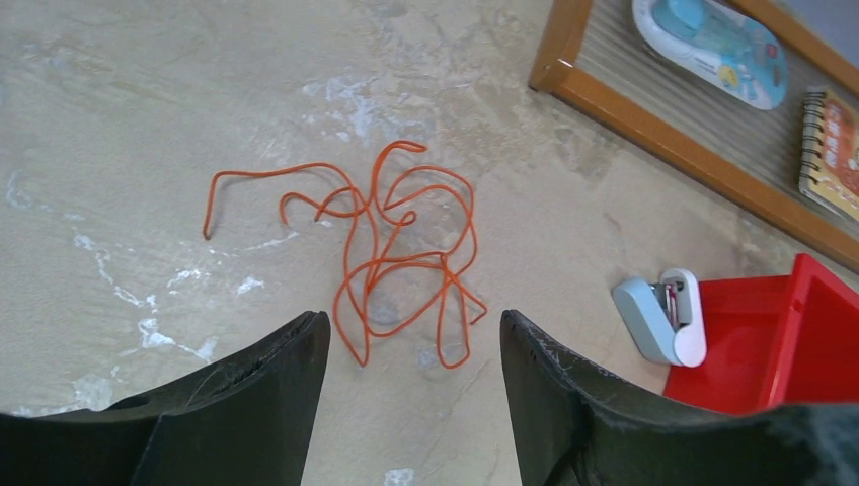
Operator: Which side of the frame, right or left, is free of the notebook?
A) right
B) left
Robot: B)
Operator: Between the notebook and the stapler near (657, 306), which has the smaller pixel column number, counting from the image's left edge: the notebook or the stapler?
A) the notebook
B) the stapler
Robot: B)
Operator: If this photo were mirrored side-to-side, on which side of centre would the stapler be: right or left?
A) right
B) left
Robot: B)
